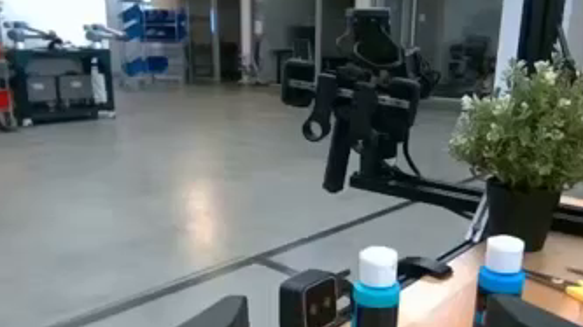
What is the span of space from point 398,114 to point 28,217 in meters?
2.766

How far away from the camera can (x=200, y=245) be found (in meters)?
2.663

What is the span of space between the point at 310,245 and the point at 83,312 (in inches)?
40.58

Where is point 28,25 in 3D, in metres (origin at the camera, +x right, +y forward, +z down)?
(-2.307, 5.177, -1.205)

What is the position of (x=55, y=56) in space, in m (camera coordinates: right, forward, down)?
(-2.121, 5.263, -0.948)

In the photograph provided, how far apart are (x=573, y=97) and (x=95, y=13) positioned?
5.586m

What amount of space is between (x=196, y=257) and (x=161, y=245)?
0.244 metres

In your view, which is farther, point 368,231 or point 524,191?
point 368,231

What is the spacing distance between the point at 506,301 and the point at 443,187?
782 millimetres

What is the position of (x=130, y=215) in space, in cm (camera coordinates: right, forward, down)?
(-87.8, 311.5, 29.3)

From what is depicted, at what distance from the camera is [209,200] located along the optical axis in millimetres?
3368

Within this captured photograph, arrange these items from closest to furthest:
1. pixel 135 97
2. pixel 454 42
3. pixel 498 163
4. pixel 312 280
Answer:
pixel 312 280
pixel 498 163
pixel 454 42
pixel 135 97

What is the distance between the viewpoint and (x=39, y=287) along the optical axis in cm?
227.7

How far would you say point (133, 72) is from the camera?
6012 millimetres

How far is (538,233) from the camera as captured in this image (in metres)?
0.662

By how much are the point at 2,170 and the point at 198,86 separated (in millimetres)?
2437

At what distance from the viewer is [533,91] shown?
0.596 m

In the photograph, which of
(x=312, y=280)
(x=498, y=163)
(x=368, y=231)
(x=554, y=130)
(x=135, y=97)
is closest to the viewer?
(x=312, y=280)

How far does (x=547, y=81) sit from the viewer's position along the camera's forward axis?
59.1 centimetres

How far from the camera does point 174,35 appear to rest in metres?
5.912

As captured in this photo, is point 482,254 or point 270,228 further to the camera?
point 270,228

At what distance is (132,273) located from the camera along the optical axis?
237.8cm
